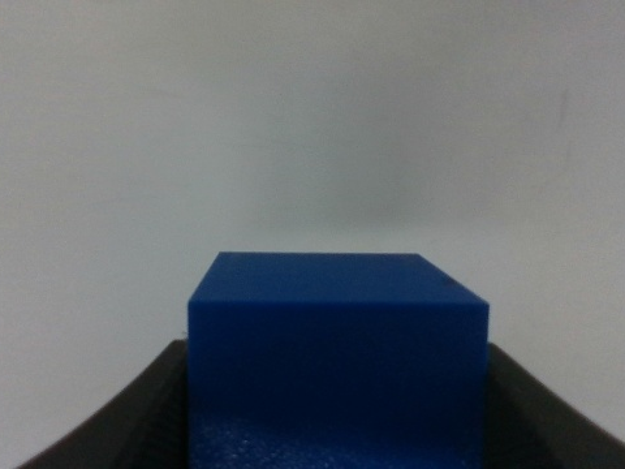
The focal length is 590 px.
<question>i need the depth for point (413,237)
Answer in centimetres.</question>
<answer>The camera is 22.7 cm from point (413,237).</answer>
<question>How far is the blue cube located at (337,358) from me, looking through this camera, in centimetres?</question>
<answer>Depth: 11.2 cm.</answer>
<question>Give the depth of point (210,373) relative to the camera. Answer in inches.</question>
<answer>Roughly 4.3 in from the viewpoint.</answer>
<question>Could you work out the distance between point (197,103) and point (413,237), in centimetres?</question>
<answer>~9.5 cm</answer>
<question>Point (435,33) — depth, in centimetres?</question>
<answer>I'd say 22.3 cm.</answer>
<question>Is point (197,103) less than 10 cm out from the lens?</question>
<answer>no</answer>
